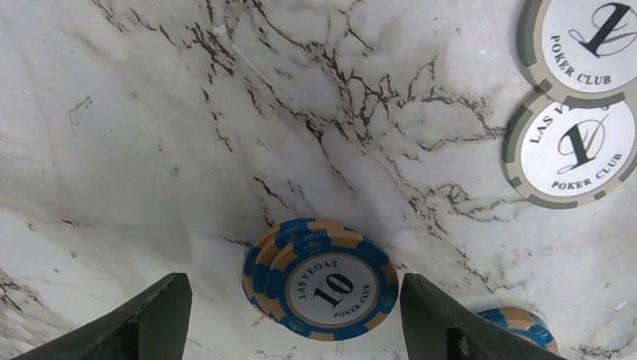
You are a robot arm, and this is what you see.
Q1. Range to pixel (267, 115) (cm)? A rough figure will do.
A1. 14 cm

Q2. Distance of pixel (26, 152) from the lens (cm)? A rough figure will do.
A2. 14 cm

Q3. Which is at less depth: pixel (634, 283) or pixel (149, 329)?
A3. pixel (149, 329)

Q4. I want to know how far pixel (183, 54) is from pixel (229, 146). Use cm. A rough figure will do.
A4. 3 cm

